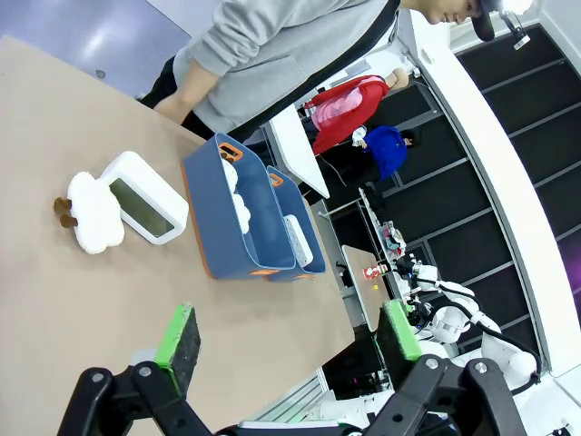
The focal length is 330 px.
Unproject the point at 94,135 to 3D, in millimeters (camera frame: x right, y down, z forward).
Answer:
(-300, -134, 432)

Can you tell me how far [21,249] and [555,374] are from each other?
5.068m

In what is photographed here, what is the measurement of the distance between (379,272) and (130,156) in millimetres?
2280

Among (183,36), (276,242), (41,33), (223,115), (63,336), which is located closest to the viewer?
(63,336)

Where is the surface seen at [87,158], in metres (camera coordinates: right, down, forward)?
(-0.291, -0.093, 0.406)

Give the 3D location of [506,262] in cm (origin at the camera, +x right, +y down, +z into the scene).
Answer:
(291.1, 52.7, 375.9)

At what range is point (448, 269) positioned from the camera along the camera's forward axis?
420.2 centimetres

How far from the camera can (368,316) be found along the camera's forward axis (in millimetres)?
1967

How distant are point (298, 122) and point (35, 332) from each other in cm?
187.3

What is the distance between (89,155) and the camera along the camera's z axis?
41.1 centimetres

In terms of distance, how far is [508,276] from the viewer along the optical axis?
12.164ft

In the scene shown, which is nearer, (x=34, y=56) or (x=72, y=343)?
(x=72, y=343)

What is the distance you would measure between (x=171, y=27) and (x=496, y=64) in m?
4.482

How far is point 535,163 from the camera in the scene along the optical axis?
3542mm

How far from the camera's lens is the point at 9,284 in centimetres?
24.3

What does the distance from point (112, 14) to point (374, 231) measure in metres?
4.406

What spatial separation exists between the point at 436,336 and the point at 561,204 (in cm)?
380.7

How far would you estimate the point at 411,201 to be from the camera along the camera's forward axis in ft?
15.085

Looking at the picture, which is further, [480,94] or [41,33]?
[480,94]

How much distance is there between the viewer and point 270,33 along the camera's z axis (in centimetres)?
62.4

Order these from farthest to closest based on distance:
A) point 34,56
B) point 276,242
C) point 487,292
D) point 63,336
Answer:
point 487,292 > point 276,242 > point 34,56 > point 63,336

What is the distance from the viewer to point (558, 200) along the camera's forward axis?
3331mm

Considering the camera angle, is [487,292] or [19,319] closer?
[19,319]
